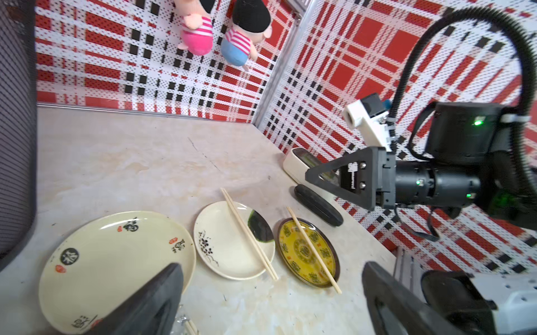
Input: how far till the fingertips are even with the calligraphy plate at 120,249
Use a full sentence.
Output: Counting only the direction the gripper points, the calligraphy plate at 120,249 is ahead of the jaw tips by 0.114 metres.
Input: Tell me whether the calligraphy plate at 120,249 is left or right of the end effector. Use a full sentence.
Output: Relative to the gripper, the calligraphy plate at 120,249 is on the left.
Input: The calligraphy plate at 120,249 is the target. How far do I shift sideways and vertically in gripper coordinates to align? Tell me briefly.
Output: Go 0.201 metres to the left and 0.118 metres down.
